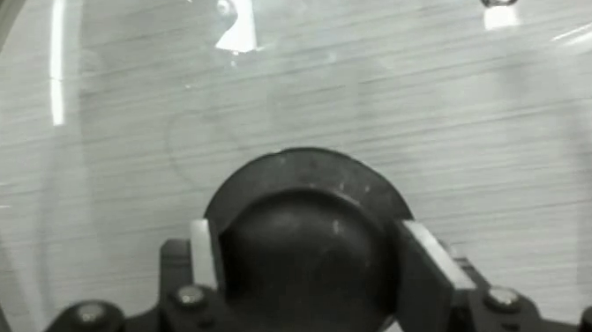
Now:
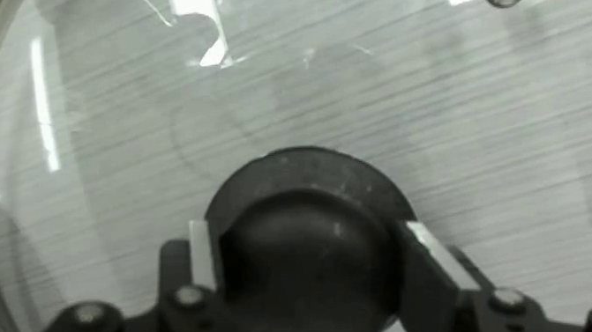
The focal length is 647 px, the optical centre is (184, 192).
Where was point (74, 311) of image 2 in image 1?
on the gripper
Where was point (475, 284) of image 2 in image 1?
on the gripper
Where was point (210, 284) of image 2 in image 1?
on the gripper
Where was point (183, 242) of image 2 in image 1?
on the gripper
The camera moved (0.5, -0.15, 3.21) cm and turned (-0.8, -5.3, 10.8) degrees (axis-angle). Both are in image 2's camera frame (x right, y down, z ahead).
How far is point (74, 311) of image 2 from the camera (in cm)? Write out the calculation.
In image 1: it moves with the camera, so can't triangulate
Estimated depth ~ 11.7 cm
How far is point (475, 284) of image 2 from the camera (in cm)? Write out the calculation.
In image 1: it moves with the camera, so can't triangulate
Estimated depth ~ 13.6 cm
